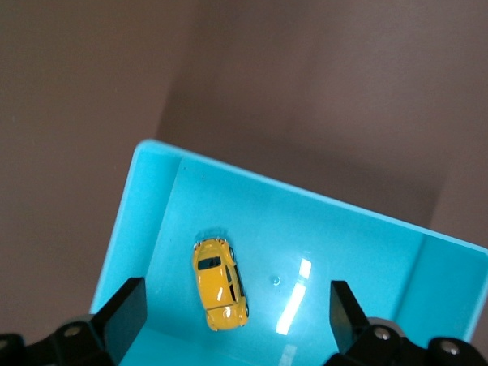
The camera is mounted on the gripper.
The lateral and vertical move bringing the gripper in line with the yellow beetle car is 3.2 cm left and 8.7 cm down.
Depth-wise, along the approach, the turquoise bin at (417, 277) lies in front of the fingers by 17.4 cm.
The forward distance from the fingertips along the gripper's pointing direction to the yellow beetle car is 16.8 cm.
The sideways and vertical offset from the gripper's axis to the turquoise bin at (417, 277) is 18.6 cm right and 7.8 cm down.
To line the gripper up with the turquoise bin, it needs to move 18.6 cm right.
